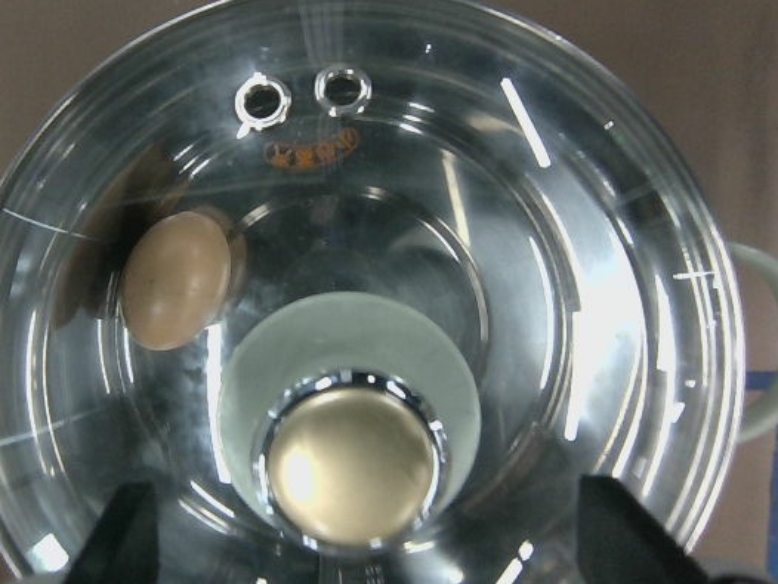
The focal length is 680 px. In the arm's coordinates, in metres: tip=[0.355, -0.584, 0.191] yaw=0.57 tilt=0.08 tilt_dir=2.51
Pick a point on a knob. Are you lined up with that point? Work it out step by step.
Knob: at (354, 464)
Where the gripper would land: (362, 497)
Gap right in the image ≈ -0.002 m
Gap up in the image ≈ 0.012 m
Image right, in the arm's axes = (cos(yaw), sin(yaw)) = (cos(0.57), sin(0.57)) = (0.842, 0.540)
Image up, in the arm's axes = (-sin(yaw), cos(yaw)) = (-0.540, 0.842)
Move = gap right × image right + gap up × image up = -0.002 × (0.842, 0.540) + 0.012 × (-0.540, 0.842) = (-0.008, 0.009) m
Goal = tip + move = (0.355, -0.584) + (-0.008, 0.009) = (0.347, -0.575) m
Distance to move = √((-0.008)² + 0.009²) = 0.012 m
Lined up (within 0.02 m)? 0.012 < 0.02, so yes
